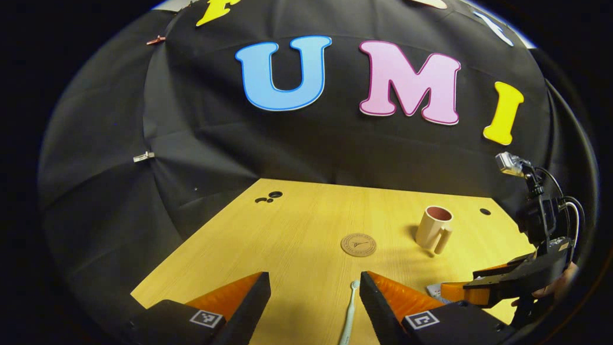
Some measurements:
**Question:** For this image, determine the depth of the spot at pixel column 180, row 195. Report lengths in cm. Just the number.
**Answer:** 65.8

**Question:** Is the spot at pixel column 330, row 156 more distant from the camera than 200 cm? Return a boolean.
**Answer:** false

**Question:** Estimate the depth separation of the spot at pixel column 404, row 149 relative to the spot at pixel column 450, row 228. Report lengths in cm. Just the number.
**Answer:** 29.4

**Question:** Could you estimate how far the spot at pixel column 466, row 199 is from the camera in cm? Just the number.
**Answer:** 59.8

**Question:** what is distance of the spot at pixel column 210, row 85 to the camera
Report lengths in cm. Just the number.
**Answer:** 60.4

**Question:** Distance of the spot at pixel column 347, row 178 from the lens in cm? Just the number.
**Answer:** 71.4

